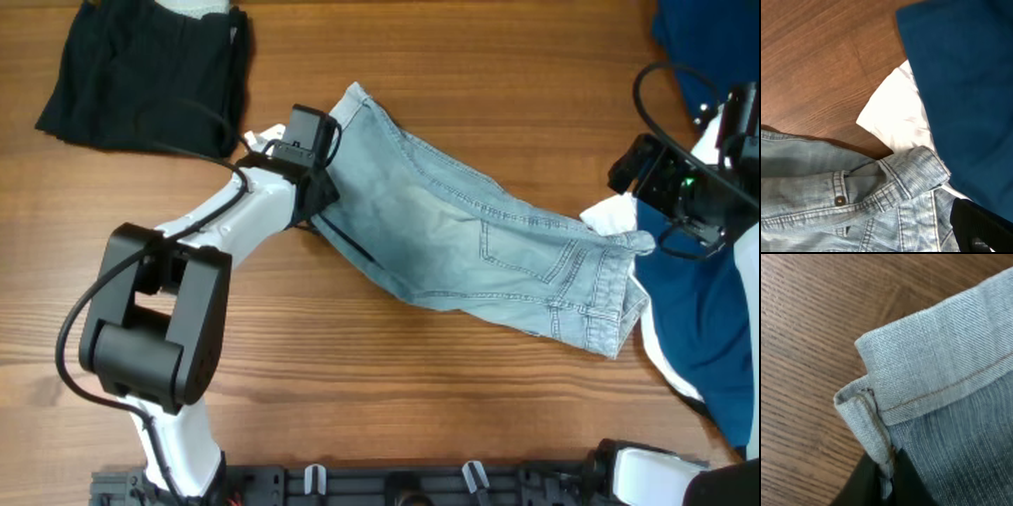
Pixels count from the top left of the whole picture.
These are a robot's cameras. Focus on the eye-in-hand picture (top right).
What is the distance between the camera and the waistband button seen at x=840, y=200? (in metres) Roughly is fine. 0.24
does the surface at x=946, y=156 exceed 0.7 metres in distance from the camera Nope
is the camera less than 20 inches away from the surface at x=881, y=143 Yep
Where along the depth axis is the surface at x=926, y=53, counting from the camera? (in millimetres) 265
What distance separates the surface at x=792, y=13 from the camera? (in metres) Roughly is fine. 0.29
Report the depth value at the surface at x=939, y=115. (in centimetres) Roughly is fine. 27
